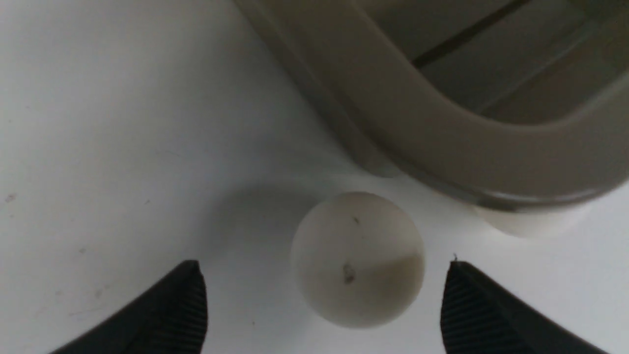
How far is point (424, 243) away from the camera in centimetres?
15.9

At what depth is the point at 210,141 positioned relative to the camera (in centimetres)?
16.4

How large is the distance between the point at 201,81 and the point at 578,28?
17.3cm

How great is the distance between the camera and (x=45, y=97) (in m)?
0.16

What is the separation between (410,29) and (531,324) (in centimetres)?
14.3

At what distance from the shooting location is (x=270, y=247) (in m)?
0.15

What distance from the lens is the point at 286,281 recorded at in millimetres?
148

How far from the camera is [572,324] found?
155 mm

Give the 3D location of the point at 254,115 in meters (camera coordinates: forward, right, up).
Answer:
(0.171, -0.024, 0.026)

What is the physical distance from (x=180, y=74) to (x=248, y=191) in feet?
0.18

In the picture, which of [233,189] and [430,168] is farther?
[233,189]

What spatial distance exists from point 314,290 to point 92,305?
73 mm

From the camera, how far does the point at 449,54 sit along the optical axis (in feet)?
0.63

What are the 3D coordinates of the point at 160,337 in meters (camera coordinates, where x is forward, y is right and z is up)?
(0.088, -0.031, -0.031)

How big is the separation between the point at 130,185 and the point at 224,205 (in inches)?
1.29

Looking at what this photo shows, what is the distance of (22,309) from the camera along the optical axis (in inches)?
5.36

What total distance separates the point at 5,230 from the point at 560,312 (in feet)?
0.62

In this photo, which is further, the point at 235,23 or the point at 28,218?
the point at 235,23

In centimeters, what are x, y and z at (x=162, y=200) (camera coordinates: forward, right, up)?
(15.3, -5.3, -0.6)

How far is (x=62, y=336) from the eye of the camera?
13.5 centimetres

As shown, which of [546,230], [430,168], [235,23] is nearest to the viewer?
[430,168]

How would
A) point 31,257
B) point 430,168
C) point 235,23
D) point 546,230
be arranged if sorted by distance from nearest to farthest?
point 430,168, point 31,257, point 546,230, point 235,23
